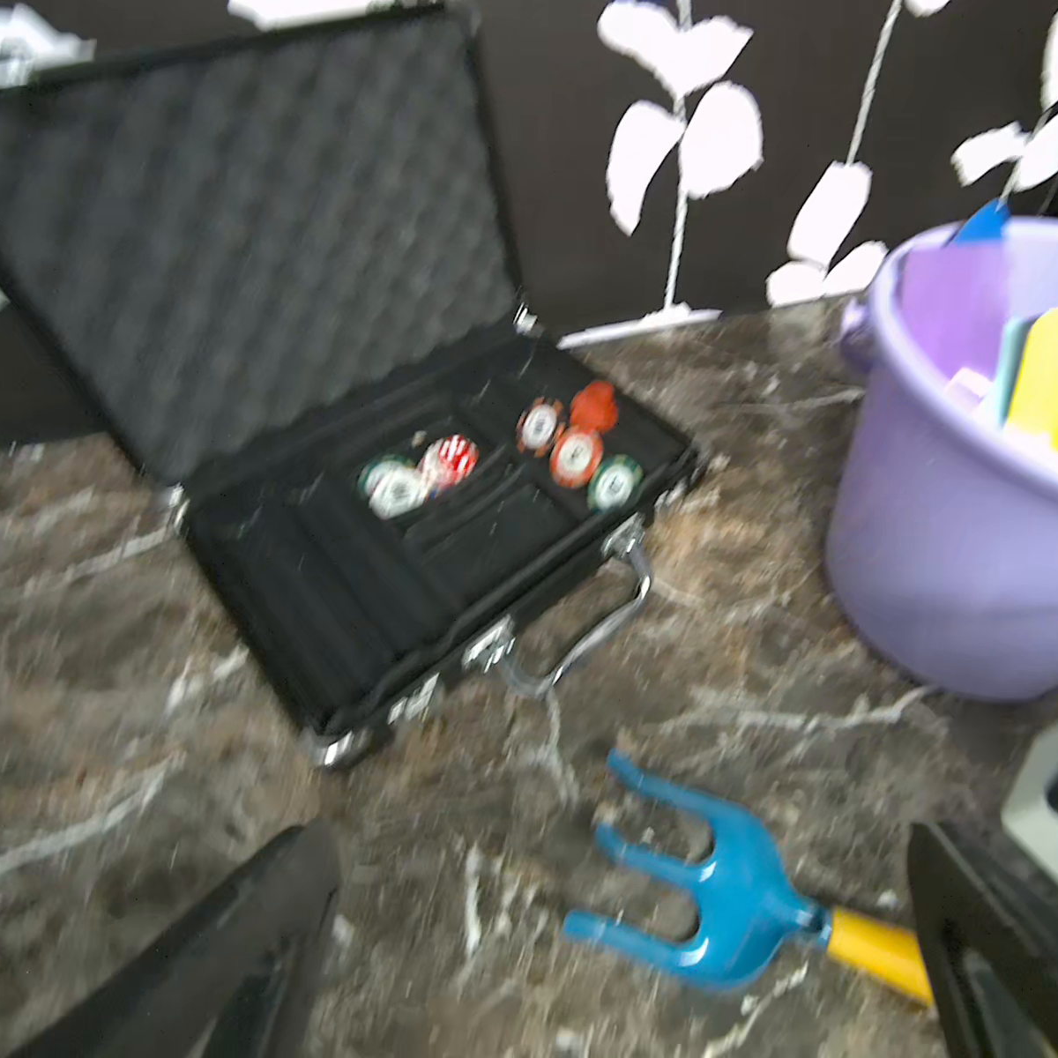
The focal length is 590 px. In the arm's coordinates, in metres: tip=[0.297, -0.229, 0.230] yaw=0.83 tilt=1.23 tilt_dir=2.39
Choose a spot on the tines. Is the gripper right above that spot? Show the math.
Tines: at (611, 927)
Where the gripper would land: (598, 1014)
Error right in the picture ≈ 0.005 m
Error up in the picture ≈ 0.029 m
Picture right, in the arm's axes = (cos(yaw), sin(yaw)) = (cos(0.83), sin(0.83)) = (0.675, 0.738)
Picture up, in the arm's axes = (-sin(yaw), cos(yaw)) = (-0.738, 0.675)
Move = error right · picture right + error up · picture up = 0.005 · (0.675, 0.738) + 0.029 · (-0.738, 0.675) = (-0.018, 0.023) m
New position = tip + move = (0.297, -0.229) + (-0.018, 0.023) = (0.279, -0.206) m
Distance to move = √((-0.018)² + 0.023²) = 0.029 m
Lined up (within 0.02 m)? 0.029 ≥ 0.02, so no
